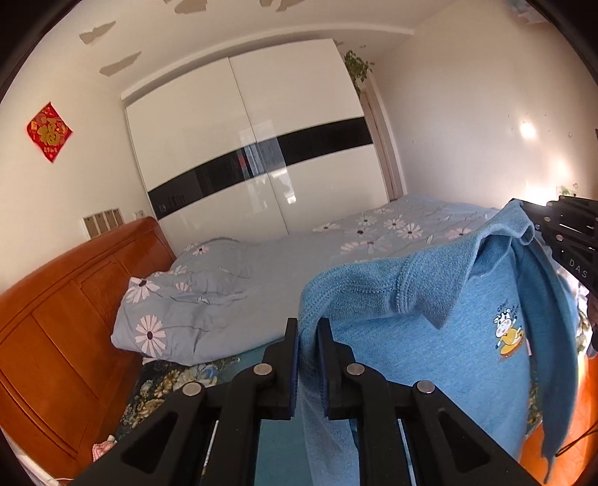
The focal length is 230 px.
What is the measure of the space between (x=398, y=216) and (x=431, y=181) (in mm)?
1938

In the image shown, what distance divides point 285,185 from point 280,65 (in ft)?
3.82

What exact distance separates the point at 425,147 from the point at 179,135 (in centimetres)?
291.9

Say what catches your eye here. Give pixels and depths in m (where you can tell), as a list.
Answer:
- bunched grey-blue daisy duvet [231, 299]: 1.021 m
- blue polo shirt [429, 336]: 0.124 m
- white wardrobe [262, 157]: 1.759 m
- wooden headboard [56, 329]

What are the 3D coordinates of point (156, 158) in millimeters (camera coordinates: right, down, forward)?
(-1276, -917, 1553)

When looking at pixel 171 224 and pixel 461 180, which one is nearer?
pixel 171 224

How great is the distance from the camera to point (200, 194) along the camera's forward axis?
175.4cm

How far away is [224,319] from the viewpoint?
2.927ft

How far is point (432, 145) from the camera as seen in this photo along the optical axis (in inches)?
92.88

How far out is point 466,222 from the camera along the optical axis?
3.007ft

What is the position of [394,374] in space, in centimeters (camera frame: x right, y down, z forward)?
(5.5, 6.7, 11.9)

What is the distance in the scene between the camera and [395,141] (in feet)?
10.13

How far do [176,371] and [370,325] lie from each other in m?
0.91

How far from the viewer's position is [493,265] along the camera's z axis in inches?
4.83

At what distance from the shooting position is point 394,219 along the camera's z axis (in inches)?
55.17

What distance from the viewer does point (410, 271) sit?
0.373 feet

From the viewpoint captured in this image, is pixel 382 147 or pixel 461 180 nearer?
pixel 461 180
